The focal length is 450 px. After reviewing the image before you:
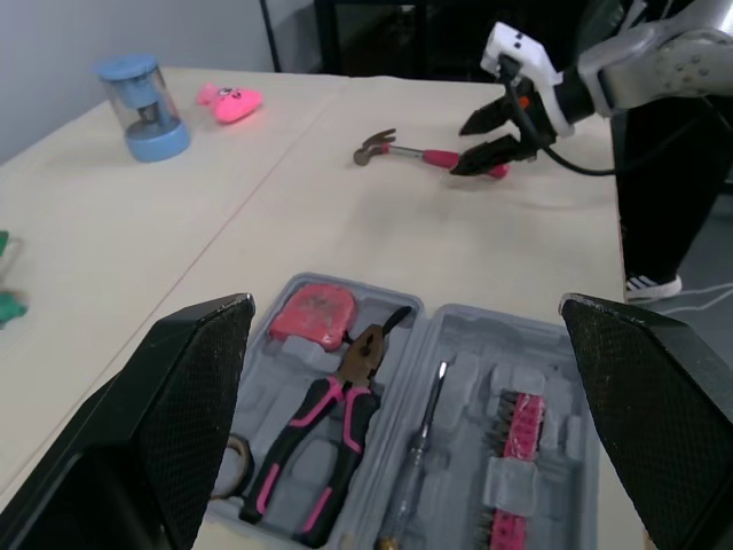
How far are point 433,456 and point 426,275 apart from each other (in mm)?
169

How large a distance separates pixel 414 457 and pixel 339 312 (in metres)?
0.125

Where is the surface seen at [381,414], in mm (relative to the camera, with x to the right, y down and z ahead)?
(9, 91, 297)

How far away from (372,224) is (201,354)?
0.402 m

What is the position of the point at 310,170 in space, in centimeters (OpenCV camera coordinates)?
(-7.0, -12.8, 55.1)

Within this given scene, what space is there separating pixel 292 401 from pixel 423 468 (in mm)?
99

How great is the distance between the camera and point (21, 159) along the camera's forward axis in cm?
62.5

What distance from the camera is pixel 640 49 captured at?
1.202 ft

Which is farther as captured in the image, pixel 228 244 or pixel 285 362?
pixel 228 244

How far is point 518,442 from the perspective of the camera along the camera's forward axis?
279 mm

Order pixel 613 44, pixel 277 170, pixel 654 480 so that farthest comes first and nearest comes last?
pixel 277 170
pixel 613 44
pixel 654 480

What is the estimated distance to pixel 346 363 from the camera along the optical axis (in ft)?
1.076

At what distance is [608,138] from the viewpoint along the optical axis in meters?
0.545

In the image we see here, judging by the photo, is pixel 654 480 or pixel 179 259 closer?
pixel 654 480

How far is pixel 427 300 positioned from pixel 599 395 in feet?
0.976

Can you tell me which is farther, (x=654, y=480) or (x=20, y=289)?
(x=20, y=289)

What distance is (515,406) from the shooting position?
0.981 ft

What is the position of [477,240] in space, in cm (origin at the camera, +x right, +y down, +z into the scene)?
(10.5, -3.4, 43.7)

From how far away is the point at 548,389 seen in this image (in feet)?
1.014

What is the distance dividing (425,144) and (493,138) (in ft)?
0.274

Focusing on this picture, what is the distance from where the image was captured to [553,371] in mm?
320

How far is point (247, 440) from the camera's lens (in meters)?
0.301

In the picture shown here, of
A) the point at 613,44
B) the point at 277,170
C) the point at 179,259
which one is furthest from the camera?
the point at 277,170
